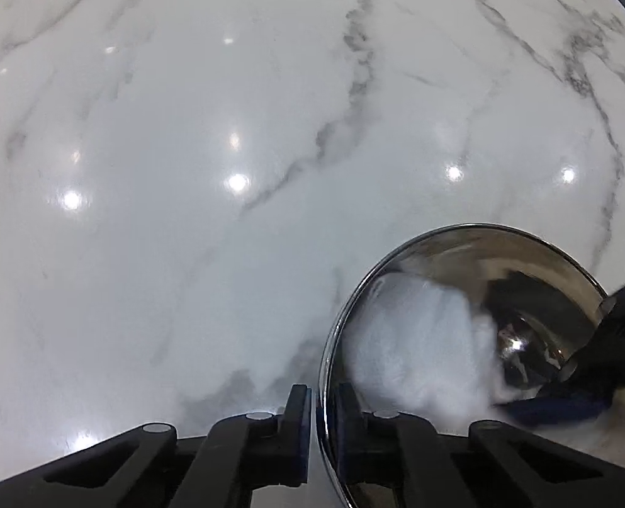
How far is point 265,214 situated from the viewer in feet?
0.761

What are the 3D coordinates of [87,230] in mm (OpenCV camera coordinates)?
(-112, -13, 215)

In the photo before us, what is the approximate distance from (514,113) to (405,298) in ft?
0.594

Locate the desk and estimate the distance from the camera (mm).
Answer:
[191,117], 253 mm

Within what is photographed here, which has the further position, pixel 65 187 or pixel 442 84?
pixel 442 84

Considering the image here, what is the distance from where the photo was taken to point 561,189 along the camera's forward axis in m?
0.272

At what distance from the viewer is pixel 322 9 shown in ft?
1.030

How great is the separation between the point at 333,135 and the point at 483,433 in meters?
0.203

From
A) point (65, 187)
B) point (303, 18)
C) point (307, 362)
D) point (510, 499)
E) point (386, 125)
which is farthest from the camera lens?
point (303, 18)

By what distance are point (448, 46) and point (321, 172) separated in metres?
0.162

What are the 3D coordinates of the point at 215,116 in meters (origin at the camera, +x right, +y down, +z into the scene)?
(-0.055, -0.078, 0.255)

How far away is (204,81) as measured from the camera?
0.267 m

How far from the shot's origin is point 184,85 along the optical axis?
26.3 centimetres

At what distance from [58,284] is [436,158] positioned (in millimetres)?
215

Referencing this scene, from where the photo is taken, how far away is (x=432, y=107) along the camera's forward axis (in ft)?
0.930

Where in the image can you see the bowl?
(537,268)

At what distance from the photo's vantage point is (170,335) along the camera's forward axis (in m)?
0.199

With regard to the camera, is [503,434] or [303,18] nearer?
[503,434]

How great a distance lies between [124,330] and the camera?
19.7 centimetres
